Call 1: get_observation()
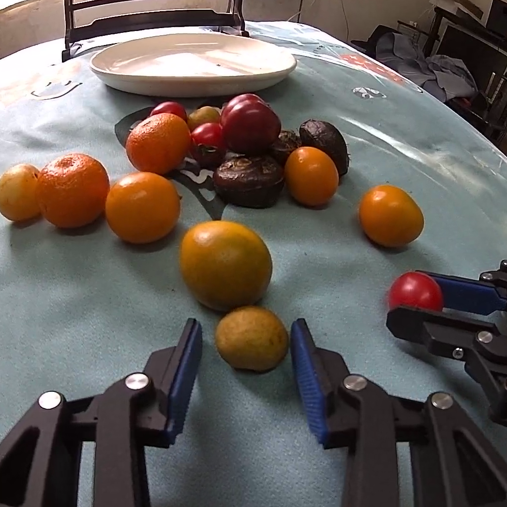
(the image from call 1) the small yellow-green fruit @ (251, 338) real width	2.9 cm
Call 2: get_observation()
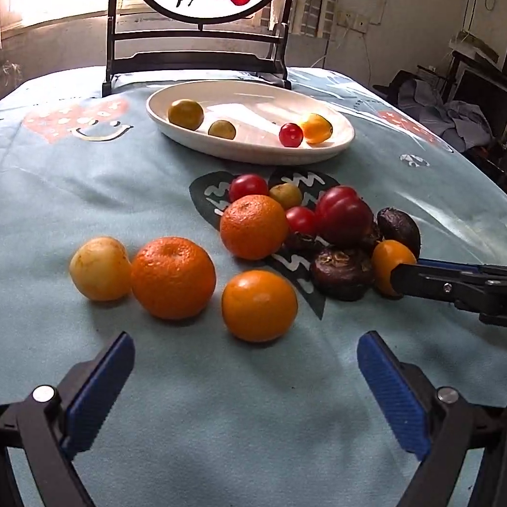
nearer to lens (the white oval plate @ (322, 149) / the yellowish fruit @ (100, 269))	the yellowish fruit
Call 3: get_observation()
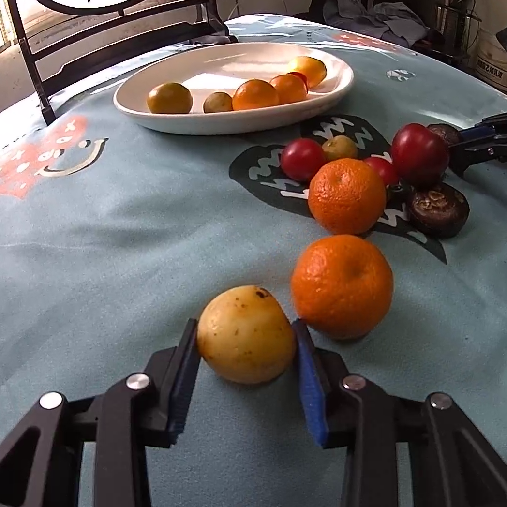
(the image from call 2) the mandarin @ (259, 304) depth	14.2 cm
